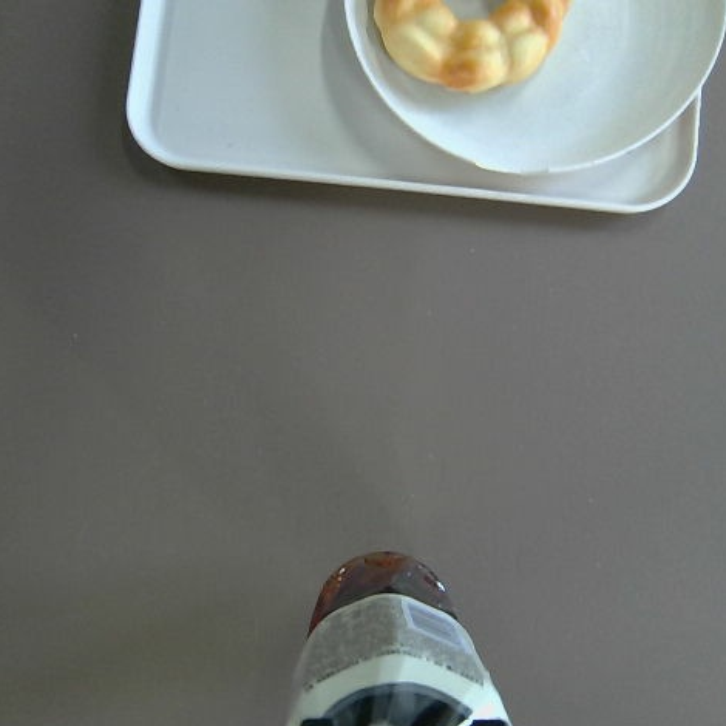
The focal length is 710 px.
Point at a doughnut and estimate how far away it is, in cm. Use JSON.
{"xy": [471, 30], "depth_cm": 36.7}
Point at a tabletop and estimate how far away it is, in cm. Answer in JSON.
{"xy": [78, 464], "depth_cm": 38.5}
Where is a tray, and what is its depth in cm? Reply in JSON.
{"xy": [234, 99], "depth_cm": 39.9}
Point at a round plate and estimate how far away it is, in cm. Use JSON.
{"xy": [617, 115], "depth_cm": 38.0}
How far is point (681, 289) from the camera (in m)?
0.381
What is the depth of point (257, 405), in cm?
38.4
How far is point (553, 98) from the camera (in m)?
0.388
